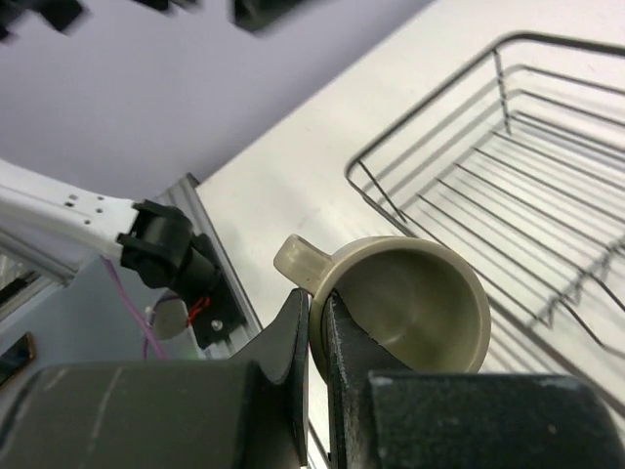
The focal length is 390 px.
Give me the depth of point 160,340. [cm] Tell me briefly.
The camera is 53.2 cm from point 160,340.

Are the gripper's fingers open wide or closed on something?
The gripper is closed, with its fingers pinching the rim of a cup.

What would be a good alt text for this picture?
A robot gripper with dark fingers holds an olive-beige cup over a white table beside a metal wire rack.

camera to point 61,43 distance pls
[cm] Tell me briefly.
Point 61,43 sits about 54.9 cm away.

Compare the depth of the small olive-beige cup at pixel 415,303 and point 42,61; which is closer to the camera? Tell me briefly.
The small olive-beige cup at pixel 415,303, it seems.

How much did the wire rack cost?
The photo can't show what the wire rack cost.

